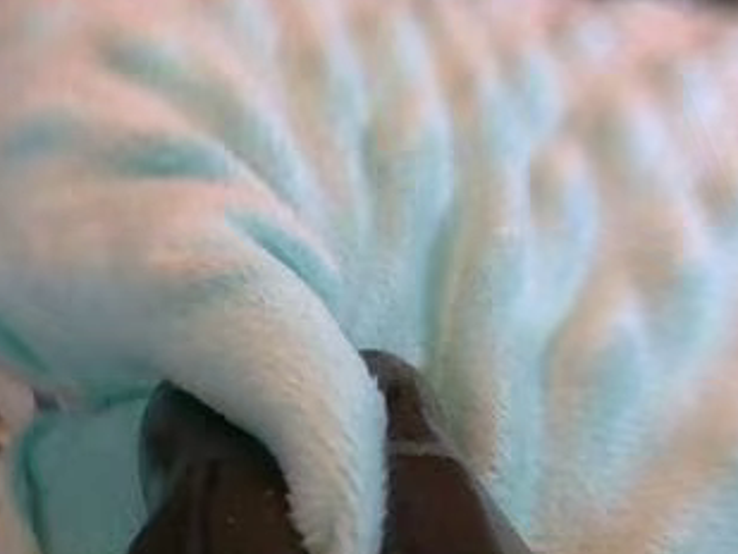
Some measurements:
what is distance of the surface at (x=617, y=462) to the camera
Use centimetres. About 10.2 cm.
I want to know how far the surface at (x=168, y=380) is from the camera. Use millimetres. About 86 mm.
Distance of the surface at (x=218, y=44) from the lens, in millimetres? About 131 mm.
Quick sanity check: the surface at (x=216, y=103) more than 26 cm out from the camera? No.
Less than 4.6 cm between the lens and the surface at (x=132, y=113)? No.
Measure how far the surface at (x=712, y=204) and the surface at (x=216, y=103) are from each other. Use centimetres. About 6.7 cm.
